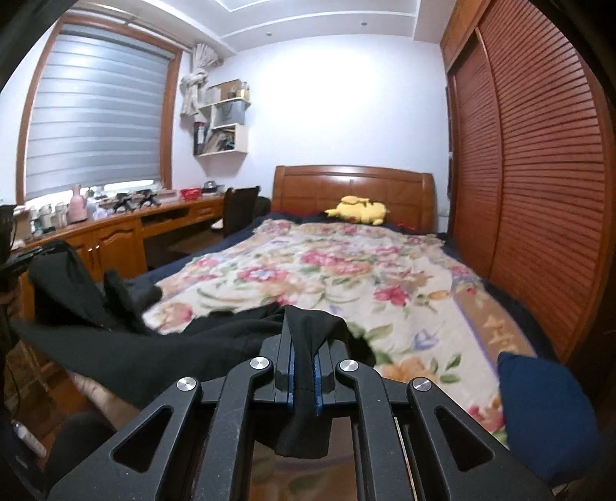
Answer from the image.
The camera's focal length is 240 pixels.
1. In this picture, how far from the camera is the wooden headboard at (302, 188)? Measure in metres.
2.143 m
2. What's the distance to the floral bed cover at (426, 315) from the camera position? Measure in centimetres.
65.5 cm
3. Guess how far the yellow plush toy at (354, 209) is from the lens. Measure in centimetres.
183.1 cm
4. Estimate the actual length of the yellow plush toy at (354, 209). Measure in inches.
15.4 in
